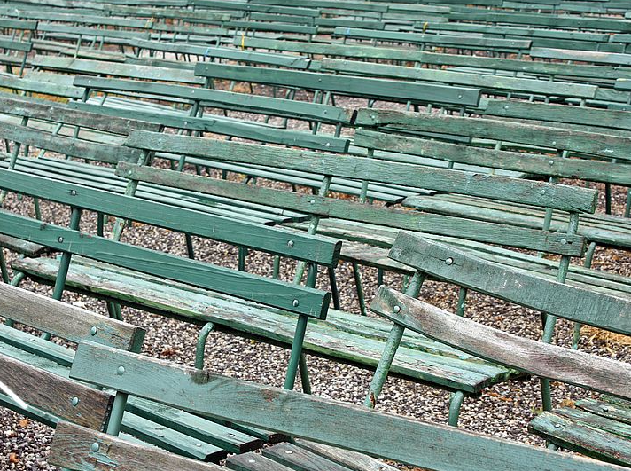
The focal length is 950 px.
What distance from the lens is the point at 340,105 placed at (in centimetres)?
1018

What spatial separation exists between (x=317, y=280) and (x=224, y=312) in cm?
195

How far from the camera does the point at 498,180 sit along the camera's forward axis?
3.89 m

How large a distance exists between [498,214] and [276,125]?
11.8 feet

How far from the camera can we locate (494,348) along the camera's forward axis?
2349 millimetres

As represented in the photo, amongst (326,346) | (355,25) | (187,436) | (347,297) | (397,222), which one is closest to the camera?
(187,436)

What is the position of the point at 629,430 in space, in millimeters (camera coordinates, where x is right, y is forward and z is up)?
(876, 2645, -544)

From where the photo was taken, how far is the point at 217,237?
331 centimetres

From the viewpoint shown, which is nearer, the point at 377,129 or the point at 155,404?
the point at 155,404

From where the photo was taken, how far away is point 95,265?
409cm

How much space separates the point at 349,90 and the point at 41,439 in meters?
3.36

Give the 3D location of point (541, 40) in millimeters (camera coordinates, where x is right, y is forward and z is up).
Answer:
(2168, 9148, 1866)

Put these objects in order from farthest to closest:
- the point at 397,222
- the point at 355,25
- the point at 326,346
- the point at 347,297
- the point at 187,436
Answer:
the point at 355,25 > the point at 347,297 > the point at 397,222 > the point at 326,346 > the point at 187,436

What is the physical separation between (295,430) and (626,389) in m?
0.74

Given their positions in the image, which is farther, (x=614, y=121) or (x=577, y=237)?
(x=614, y=121)

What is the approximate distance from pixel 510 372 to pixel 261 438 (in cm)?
85

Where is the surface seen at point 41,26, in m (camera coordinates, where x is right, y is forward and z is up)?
(-3.10, 10.79, 2.36)

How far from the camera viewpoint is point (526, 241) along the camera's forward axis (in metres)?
3.50

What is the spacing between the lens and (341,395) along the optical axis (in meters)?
3.99

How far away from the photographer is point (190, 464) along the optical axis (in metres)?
1.87

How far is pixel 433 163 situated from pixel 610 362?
4111mm

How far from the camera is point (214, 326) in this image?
343 centimetres
